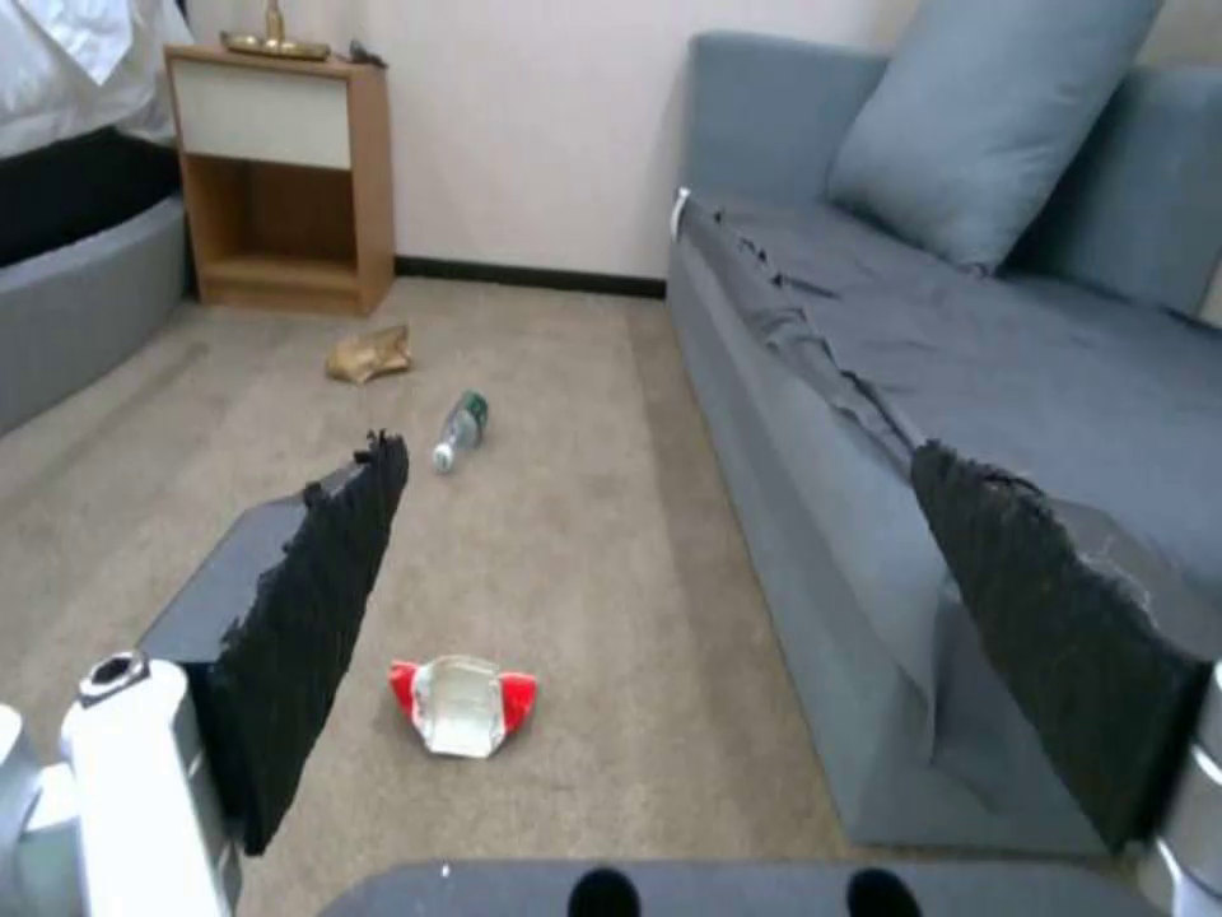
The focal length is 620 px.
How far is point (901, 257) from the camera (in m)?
1.12
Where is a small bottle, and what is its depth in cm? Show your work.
Pixel: (469, 418)
Endpoints: (447, 473), (478, 393)
Size in the image = √((478 − 447)² + (473 − 393)²) = 86 px
True size ≈ 14.3 cm
Depth = focal length × true size ÷ size in the image = 620 × 14.3 ÷ 86 = 103.1 cm
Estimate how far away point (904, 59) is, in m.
1.44
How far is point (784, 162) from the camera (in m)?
1.62
